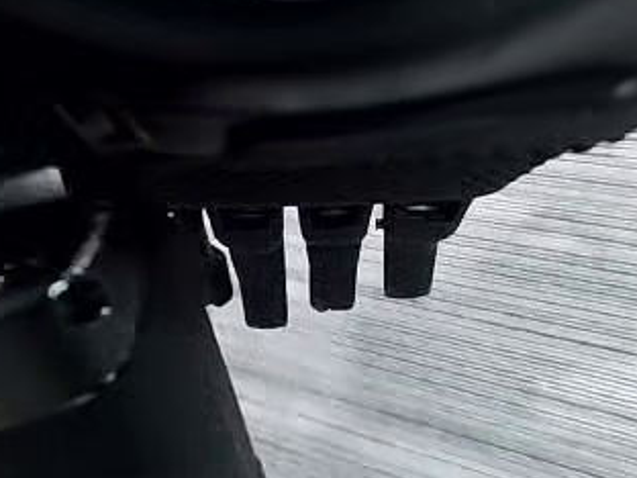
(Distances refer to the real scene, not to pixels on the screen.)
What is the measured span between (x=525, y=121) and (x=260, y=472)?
5.1 centimetres

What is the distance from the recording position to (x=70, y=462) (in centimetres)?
5.6

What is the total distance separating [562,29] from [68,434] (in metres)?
0.05

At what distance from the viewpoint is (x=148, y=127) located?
0.182ft

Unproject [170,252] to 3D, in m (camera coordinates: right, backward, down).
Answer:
(-0.016, -0.065, 0.001)

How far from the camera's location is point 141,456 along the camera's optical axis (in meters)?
0.06

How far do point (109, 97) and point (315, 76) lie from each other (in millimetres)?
17

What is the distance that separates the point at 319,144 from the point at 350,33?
11 millimetres

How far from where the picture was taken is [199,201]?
69 mm

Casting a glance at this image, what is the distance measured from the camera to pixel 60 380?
54mm

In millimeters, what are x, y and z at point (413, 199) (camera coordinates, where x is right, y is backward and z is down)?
(11, -78, -4)

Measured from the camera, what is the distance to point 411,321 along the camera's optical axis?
1.691 ft

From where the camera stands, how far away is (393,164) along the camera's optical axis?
0.07 m

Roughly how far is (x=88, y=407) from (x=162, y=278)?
15mm

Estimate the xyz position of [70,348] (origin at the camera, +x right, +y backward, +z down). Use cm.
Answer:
(-2.3, -5.4, 1.0)

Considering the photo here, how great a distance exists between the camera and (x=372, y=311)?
52.6 centimetres

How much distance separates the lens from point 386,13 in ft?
0.17
